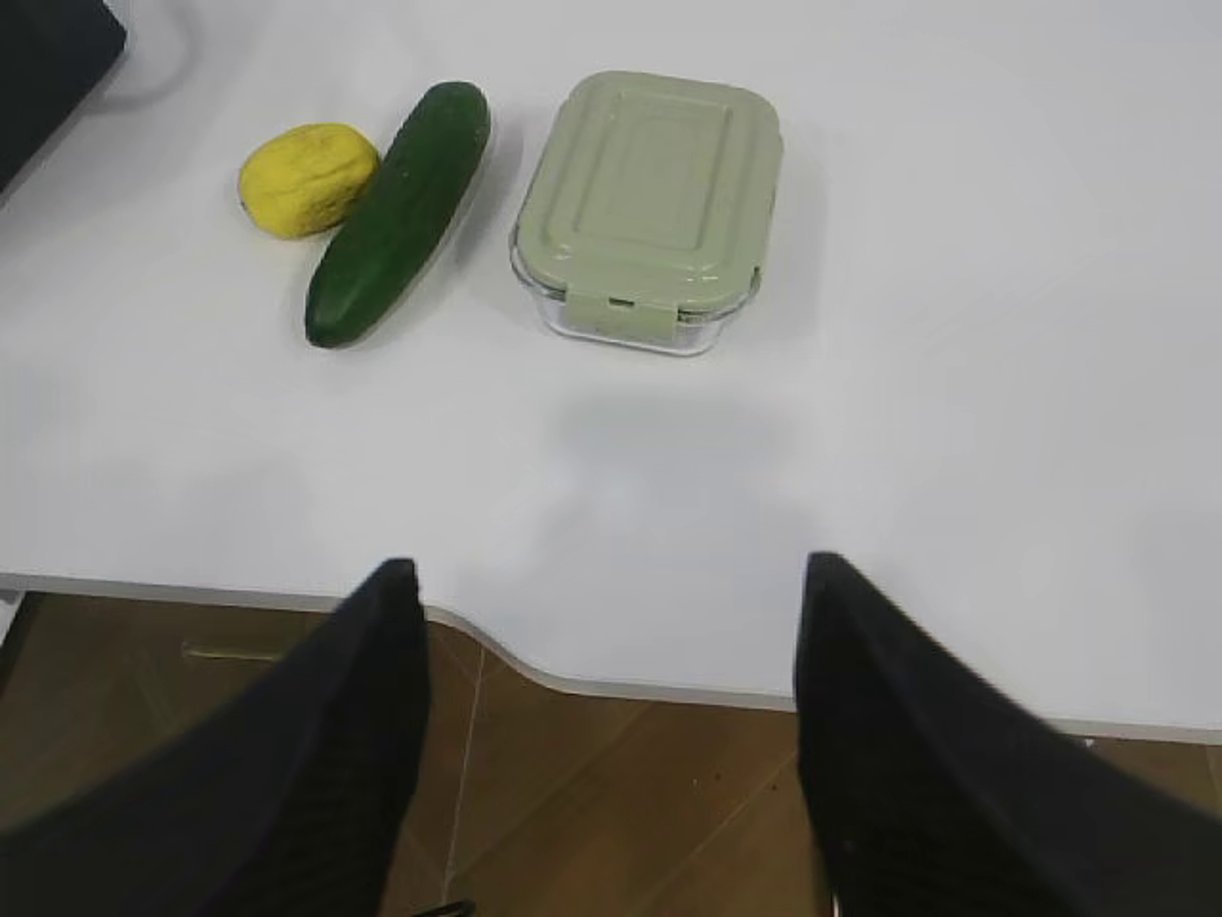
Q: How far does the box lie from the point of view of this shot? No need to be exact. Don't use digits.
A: Forty centimetres
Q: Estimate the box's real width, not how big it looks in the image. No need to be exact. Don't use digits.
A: Eleven centimetres
